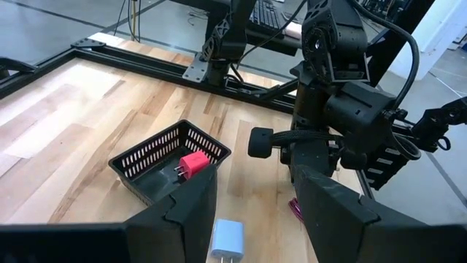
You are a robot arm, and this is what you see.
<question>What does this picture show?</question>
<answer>A black robot arm stands over a wooden tabletop with a small black basket and a few small objects on it, seen from above a pair of dark gripper fingers.</answer>
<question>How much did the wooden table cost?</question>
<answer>The photo can't show that.</answer>
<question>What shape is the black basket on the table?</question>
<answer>It is roughly rectangular with an open top.</answer>
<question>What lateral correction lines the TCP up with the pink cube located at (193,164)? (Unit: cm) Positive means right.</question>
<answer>-8.0</answer>
